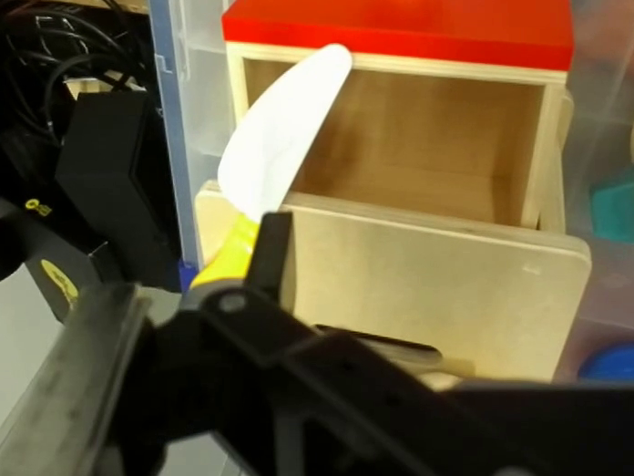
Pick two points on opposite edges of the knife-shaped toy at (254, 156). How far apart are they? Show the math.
True size: about 2.6 cm
Endpoints: (228, 143), (295, 178)
Apparent size = sqrt((295 - 228)^2 + (178 - 143)^2) = 76 px
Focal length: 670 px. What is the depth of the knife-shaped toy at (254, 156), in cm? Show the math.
Depth = focal length * true size / apparent size = 670 * 2.6 / 76 = 22.9 cm
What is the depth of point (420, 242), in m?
0.24
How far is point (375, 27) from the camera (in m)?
0.22
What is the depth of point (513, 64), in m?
0.21
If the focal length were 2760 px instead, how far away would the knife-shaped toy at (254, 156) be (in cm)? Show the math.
Depth = focal length * true size / apparent size = 2760 * 2.6 / 76 = 94.4 cm
